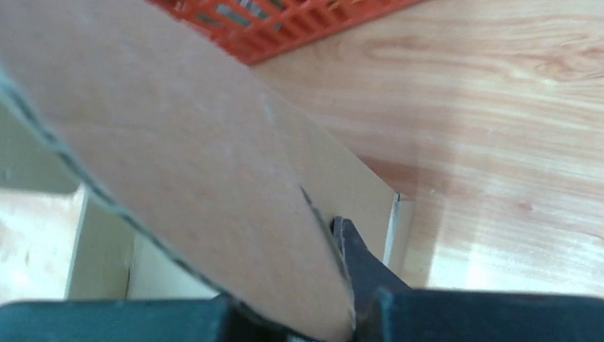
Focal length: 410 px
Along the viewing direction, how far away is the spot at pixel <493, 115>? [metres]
0.289 m

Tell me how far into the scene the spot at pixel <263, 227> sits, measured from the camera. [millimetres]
69 mm

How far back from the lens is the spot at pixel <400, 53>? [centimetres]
32.1 cm

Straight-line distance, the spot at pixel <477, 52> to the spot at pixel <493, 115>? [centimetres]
4.9 cm

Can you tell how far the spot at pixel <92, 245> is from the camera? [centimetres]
35.5 cm

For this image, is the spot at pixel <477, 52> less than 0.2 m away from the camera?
no

